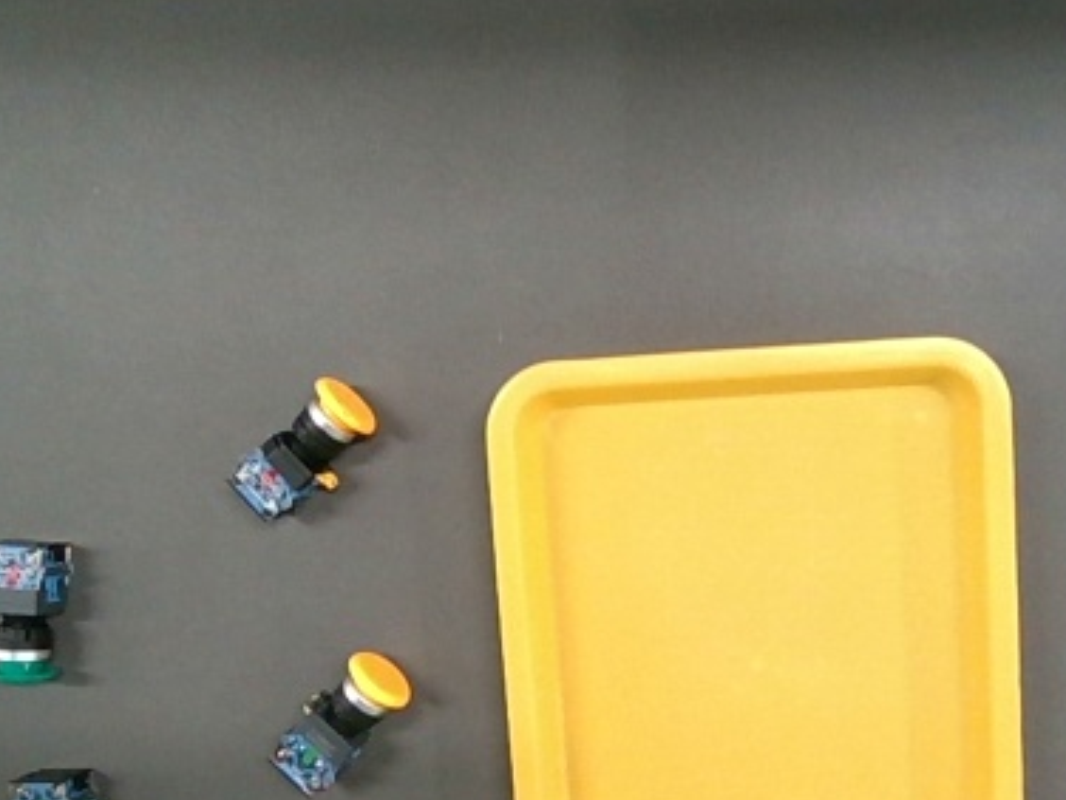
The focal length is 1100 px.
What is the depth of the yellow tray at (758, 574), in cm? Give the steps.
Real span ≈ 26.7 cm
Edge pixels: (504, 680), (1017, 649)
Apparent span = sqrt((1017 - 504)^2 + (680 - 649)^2) = 514 px
Distance from the camera = focal length * real span / apparent span = 1100 * 26.7 / 514 = 57.1 cm
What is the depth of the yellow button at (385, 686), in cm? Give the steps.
Real span ≈ 3.8 cm
Edge pixels: (354, 655), (404, 705)
Apparent span = sqrt((404 - 354)^2 + (705 - 655)^2) = 71 px
Distance from the camera = focal length * real span / apparent span = 1100 * 3.8 / 71 = 58.9 cm
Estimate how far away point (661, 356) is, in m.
0.567
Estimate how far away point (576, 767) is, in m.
0.605
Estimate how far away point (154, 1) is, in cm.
58.6
